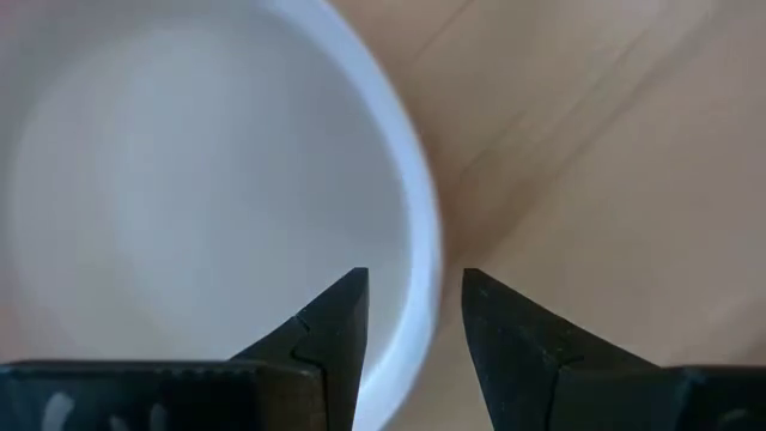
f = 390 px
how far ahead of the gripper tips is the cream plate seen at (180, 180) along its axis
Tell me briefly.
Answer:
About 2.9 centimetres along the axis.
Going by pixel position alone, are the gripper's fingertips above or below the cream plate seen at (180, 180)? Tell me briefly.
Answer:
In the photo, the gripper's fingertips are below the cream plate seen at (180, 180).
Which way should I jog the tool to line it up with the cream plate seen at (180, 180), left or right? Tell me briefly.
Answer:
Left, no doubt.
